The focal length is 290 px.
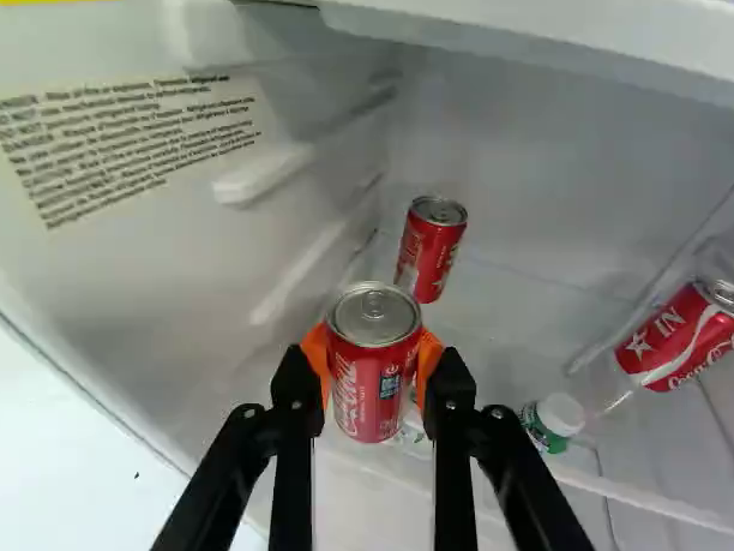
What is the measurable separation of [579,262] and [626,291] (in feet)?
0.236

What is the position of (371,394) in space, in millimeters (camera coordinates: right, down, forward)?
(2, 67, 158)

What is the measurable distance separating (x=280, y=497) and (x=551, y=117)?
1.306 ft

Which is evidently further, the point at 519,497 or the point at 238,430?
the point at 238,430

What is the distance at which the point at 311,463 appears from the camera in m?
0.100

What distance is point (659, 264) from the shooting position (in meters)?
0.334

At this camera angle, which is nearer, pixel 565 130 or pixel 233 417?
pixel 233 417

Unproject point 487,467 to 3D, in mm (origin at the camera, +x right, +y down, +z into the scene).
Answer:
(49, 79, 113)

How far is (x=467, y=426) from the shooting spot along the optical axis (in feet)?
0.378

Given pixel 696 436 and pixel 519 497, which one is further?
pixel 696 436

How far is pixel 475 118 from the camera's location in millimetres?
334

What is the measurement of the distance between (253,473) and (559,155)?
0.400 m

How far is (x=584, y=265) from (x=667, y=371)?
6.57 inches

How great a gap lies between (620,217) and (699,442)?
241 mm

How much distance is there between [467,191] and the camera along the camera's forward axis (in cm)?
37.6

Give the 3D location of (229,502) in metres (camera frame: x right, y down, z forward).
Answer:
(-0.047, 0.078, 0.096)

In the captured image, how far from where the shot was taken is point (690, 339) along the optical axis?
216 millimetres

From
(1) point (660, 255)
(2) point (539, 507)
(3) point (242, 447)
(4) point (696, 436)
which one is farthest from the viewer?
(1) point (660, 255)

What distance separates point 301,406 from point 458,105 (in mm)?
353

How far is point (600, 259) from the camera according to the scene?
0.358m

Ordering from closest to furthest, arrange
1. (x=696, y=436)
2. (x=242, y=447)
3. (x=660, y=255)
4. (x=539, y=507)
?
(x=539, y=507), (x=242, y=447), (x=696, y=436), (x=660, y=255)

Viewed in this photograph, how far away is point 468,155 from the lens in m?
0.355

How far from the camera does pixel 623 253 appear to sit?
34.5cm
